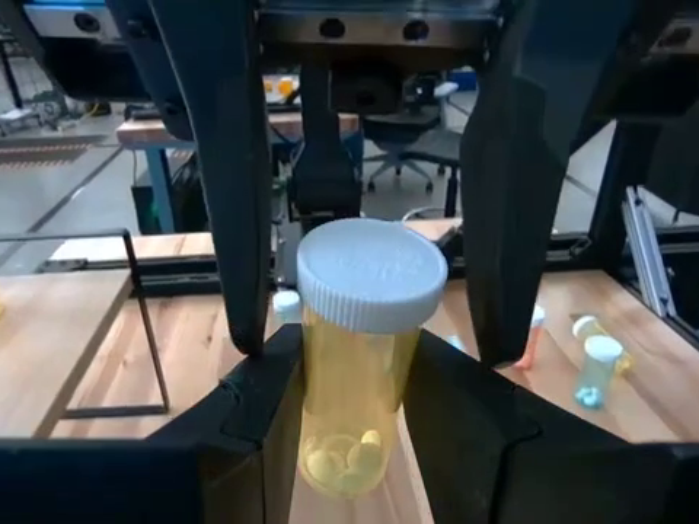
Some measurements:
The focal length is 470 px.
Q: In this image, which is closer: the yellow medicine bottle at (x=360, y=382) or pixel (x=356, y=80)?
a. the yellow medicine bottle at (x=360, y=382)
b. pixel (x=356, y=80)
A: a
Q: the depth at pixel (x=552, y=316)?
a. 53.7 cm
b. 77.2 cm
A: a
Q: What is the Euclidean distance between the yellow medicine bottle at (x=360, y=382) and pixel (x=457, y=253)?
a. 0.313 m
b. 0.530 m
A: b
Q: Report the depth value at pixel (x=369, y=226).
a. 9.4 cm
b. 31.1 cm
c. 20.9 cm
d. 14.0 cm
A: a
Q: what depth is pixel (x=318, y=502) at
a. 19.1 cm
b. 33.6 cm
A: b
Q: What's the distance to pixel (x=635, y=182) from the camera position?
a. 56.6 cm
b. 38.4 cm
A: a
